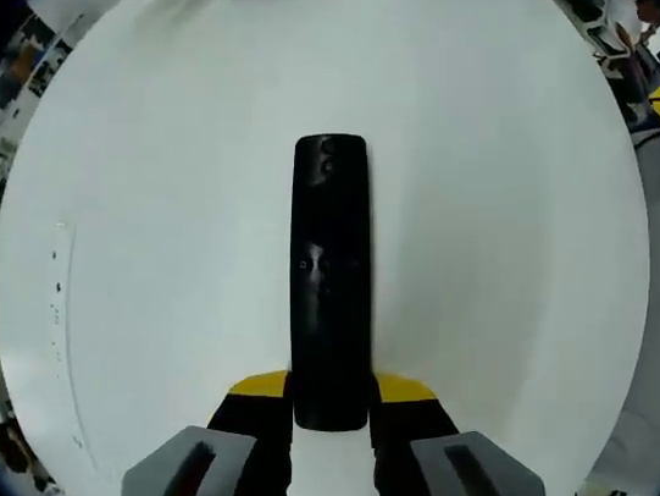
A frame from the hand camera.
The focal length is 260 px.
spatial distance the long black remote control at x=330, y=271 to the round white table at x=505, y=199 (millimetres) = 114
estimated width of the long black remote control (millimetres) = 36
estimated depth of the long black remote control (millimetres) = 111
